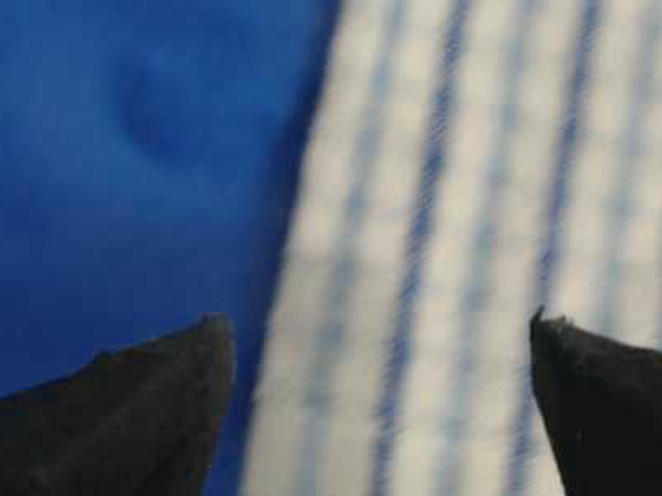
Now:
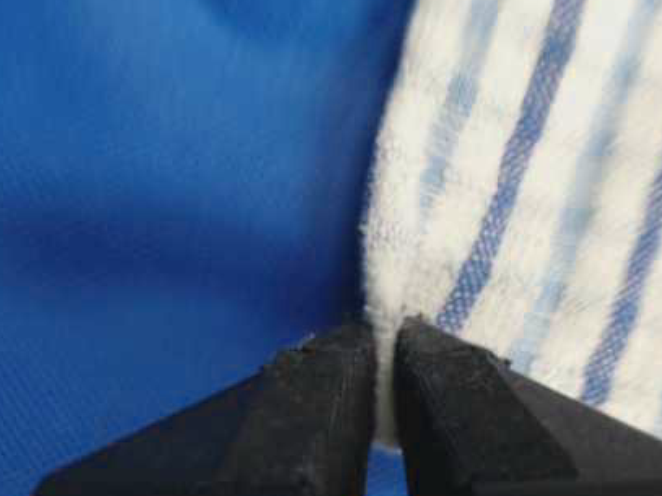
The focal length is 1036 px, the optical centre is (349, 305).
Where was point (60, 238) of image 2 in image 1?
[13, 339]
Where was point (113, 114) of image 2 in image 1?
[55, 233]
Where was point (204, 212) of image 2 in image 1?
[135, 311]
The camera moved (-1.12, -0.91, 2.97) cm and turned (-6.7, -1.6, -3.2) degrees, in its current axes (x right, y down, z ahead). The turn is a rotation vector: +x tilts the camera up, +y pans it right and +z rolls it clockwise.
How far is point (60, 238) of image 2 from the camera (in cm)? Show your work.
Match in image 1: (13, 339)
Lens distortion: small
With the camera's turn undone = (13, 339) rotated by (6.7, 1.6, 3.2) degrees = (45, 200)
Parallax in y = 200 − 238 = -38 px
Pixels from centre = 200 − 305 = -105 px
Depth = (focal length × move down − pixels from centre × move ahead) / parallax = (1036 × (-0.91) − (-105) × 2.97) / (-38) = (-942.76 − (-311.85)) / (-38) = -630.91 / (-38) = 16.6 cm
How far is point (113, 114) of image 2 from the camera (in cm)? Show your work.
Match in image 1: (55, 233)
Lens distortion: small
With the camera's turn undone = (55, 233) rotated by (6.7, 1.6, 3.2) degrees = (90, 95)
Parallax in x = 90 − 113 = -23 px
Pixels from centre = 90 − 349 = -259 px
Depth = (focal length × move right − pixels from centre × move ahead) / parallax = (1036 × (-1.12) − (-259) × 2.97) / (-23) = (-1160.32 − (-769.23)) / (-23) = -391.09 / (-23) = 17.0 cm
